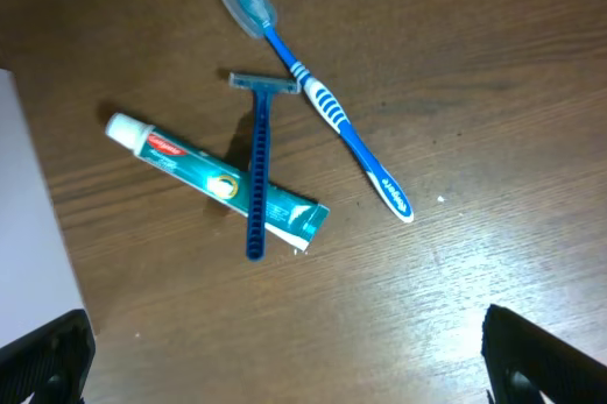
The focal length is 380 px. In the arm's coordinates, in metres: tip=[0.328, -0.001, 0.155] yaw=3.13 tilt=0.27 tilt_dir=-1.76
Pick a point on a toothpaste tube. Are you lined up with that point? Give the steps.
Toothpaste tube: at (296, 215)
Spot straight below the gripper: (263, 215)
Error right in the image ≈ 0.021 m
Error up in the image ≈ -0.005 m
Image right, in the arm's axes = (cos(yaw), sin(yaw)) = (cos(3.13), sin(3.13)) = (-1.000, 0.012)
Image up, in the arm's axes = (-sin(yaw), cos(yaw)) = (-0.012, -1.000)
Move = error right × image right + error up × image up = 0.021 × (-1.000, 0.012) + (-0.005) × (-0.012, -1.000) = (-0.021, 0.005) m
Target = tip + move = (0.328, -0.001) + (-0.021, 0.005) = (0.307, 0.004) m
Length of the move = √((-0.021)² + 0.005²) = 0.022 m
Lined up (within 0.02 m)? 0.022 ≥ 0.02, so no
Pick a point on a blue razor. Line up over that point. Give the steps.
Blue razor: at (266, 87)
Spot straight below the gripper: (263, 215)
Error right in the image ≈ 0.001 m
Error up in the image ≈ 0.077 m
Image right, in the arm's axes = (cos(yaw), sin(yaw)) = (cos(3.13), sin(3.13)) = (-1.000, 0.012)
Image up, in the arm's axes = (-sin(yaw), cos(yaw)) = (-0.012, -1.000)
Move = error right × image right + error up × image up = 0.001 × (-1.000, 0.012) + 0.077 × (-0.012, -1.000) = (-0.002, -0.077) m
Target = tip + move = (0.328, -0.001) + (-0.002, -0.077) = (0.326, -0.078) m
Length of the move = √((-0.002)² + (-0.077)²) = 0.077 m
Already lined up (within 0.02 m)? 0.077 ≥ 0.02, so no
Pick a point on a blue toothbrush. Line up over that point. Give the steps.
Blue toothbrush: at (245, 4)
Spot straight below the gripper: (263, 215)
Error right in the image ≈ -0.011 m
Error up in the image ≈ 0.126 m
Image right, in the arm's axes = (cos(yaw), sin(yaw)) = (cos(3.13), sin(3.13)) = (-1.000, 0.012)
Image up, in the arm's axes = (-sin(yaw), cos(yaw)) = (-0.012, -1.000)
Move = error right × image right + error up × image up = -0.011 × (-1.000, 0.012) + 0.126 × (-0.012, -1.000) = (0.009, -0.126) m
Target = tip + move = (0.328, -0.001) + (0.009, -0.126) = (0.337, -0.127) m
Length of the move = √(0.009² + (-0.126)²) = 0.126 m
Already lined up (within 0.02 m)? 0.126 ≥ 0.02, so no
